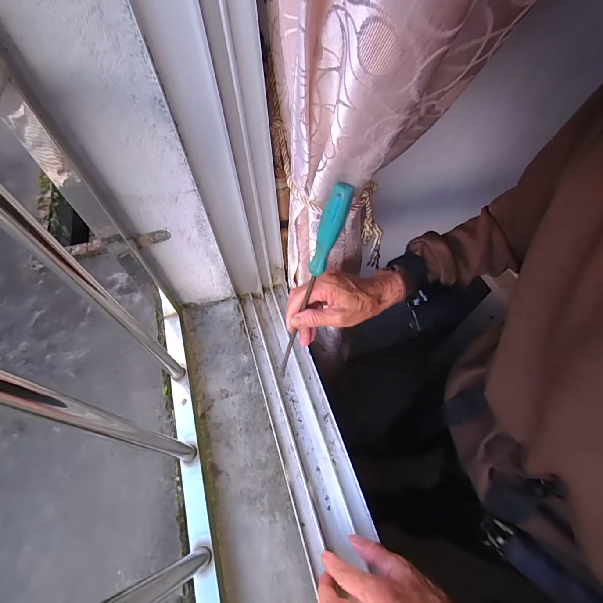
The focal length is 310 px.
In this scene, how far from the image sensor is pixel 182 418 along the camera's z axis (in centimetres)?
42.5

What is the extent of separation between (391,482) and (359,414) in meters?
0.257

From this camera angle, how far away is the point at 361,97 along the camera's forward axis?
0.564ft

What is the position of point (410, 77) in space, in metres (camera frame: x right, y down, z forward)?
(0.055, -0.113, 0.155)

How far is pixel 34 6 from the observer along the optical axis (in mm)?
213

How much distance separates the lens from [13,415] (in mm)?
1822

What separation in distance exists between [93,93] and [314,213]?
0.226 metres

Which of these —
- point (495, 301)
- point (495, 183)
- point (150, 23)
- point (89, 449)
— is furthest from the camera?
point (89, 449)

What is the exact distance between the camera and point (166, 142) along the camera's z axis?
313 millimetres

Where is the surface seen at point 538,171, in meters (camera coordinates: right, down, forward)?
(0.225, -0.123, 0.290)

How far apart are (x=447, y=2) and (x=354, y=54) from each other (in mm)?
45

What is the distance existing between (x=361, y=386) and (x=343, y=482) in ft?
3.050

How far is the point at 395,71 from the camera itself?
152mm

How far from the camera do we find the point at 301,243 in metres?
0.415

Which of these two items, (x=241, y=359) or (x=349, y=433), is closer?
(x=241, y=359)

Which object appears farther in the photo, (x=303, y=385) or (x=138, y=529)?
(x=138, y=529)

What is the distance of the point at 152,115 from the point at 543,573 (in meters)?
0.606

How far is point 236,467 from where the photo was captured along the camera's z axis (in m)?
0.424

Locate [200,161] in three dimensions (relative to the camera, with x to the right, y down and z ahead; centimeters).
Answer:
(-10.5, -14.6, 32.0)

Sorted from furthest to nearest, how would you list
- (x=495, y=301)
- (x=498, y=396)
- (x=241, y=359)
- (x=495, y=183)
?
(x=495, y=301), (x=495, y=183), (x=241, y=359), (x=498, y=396)

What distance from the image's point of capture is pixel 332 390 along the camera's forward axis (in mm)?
1283

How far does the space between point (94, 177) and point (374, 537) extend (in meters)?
0.493

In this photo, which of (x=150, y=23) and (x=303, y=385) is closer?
(x=150, y=23)
